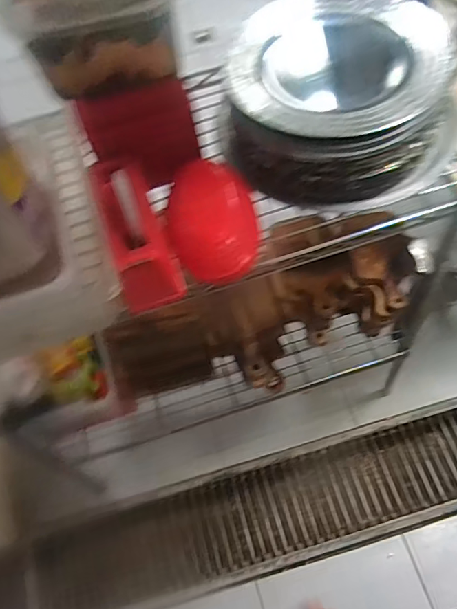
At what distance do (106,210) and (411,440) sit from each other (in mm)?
1107

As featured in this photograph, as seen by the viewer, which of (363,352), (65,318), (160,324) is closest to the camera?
(65,318)

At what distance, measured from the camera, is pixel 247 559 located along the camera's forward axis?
1255 millimetres

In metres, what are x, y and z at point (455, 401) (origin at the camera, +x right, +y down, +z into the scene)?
(0.702, 0.297, 1.428)

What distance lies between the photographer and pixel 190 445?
54.79 inches

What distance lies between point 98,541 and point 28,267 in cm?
97.3

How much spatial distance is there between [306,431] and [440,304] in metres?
0.603

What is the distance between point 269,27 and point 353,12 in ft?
0.424

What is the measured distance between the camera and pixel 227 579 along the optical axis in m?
1.203

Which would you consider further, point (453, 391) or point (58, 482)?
point (453, 391)

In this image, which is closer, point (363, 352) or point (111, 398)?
point (111, 398)

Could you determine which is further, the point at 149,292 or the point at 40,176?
the point at 40,176

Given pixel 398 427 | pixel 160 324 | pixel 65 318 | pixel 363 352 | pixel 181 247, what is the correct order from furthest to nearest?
pixel 398 427 > pixel 363 352 > pixel 160 324 > pixel 181 247 > pixel 65 318

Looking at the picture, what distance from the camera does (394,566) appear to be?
1174 millimetres

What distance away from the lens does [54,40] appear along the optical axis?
675mm

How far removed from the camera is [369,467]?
1.340 meters

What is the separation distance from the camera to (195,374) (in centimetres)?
118.0

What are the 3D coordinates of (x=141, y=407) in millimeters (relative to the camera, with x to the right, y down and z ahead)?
(-206, 247, 1158)

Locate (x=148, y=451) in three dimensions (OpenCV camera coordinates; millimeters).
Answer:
(-229, 424, 1375)

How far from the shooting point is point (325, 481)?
52.75 inches

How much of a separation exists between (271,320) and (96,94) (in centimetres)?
57.9

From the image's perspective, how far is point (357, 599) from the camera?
1.146 m

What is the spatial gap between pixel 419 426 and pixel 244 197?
3.238 ft
